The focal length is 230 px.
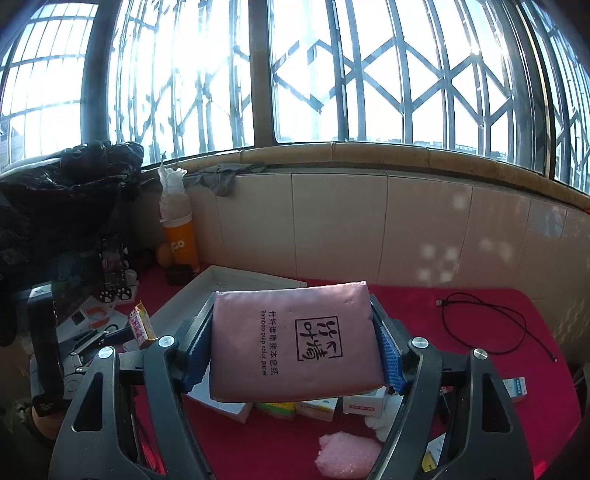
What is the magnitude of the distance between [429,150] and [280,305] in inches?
18.99

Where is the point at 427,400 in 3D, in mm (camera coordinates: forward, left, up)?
(45, -39, -46)

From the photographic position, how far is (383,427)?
16.6cm

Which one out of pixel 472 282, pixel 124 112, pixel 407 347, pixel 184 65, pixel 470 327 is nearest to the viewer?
pixel 407 347

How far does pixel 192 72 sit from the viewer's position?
0.595 meters

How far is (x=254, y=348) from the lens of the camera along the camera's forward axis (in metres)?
0.083

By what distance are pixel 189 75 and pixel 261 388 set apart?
0.921 metres

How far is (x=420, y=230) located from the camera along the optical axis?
1.406 feet

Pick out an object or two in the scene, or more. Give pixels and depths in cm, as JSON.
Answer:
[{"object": "pink tissue pack", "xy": [295, 339], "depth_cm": 8.5}, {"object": "tray", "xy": [221, 280], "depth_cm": 54.3}]

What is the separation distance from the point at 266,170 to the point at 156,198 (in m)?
0.364

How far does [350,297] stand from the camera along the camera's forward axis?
0.098 m

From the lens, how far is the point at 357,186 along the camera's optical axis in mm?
435

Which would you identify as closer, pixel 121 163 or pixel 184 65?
pixel 121 163

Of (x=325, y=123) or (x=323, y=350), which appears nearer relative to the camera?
(x=323, y=350)

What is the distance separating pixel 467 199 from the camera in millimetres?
370

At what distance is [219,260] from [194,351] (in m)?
0.568

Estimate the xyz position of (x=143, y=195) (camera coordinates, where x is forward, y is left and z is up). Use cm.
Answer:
(59.8, 46.9, 14.6)

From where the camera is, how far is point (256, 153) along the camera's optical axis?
0.496 metres
